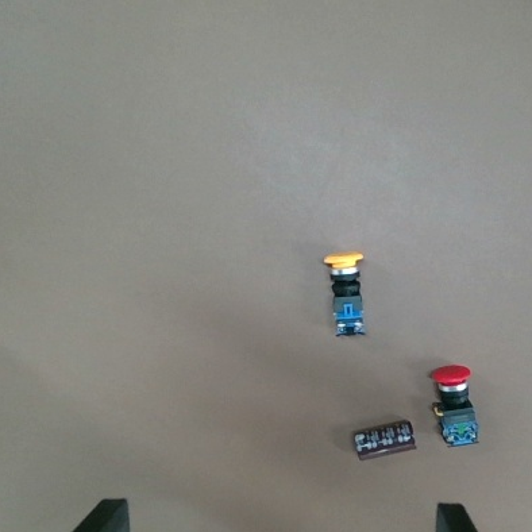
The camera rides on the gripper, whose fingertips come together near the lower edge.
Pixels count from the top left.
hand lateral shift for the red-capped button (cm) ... right: 15.0
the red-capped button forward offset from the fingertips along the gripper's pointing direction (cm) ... 36.4
